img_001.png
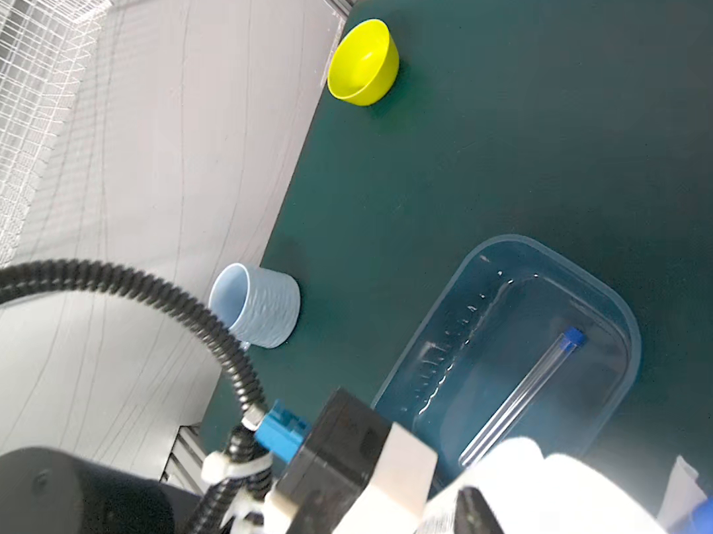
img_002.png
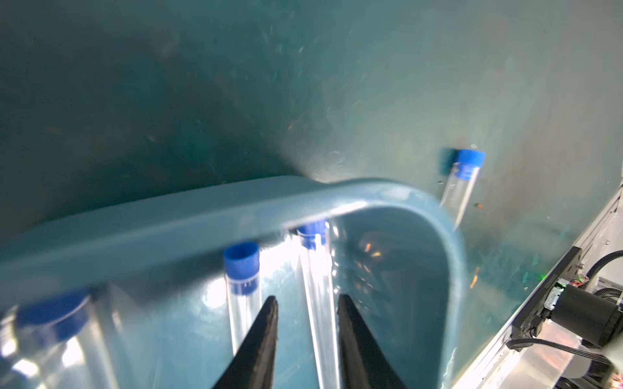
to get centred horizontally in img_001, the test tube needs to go left.
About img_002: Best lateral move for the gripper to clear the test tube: left.
